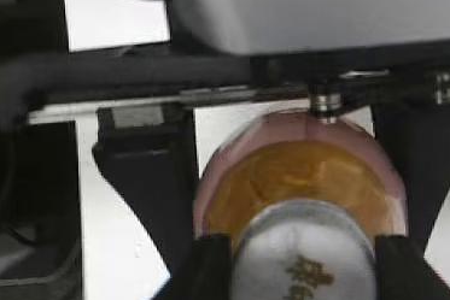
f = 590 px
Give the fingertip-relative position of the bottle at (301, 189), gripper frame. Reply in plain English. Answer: You'd move 0 inches left, 0 inches up and 1 inch forward.
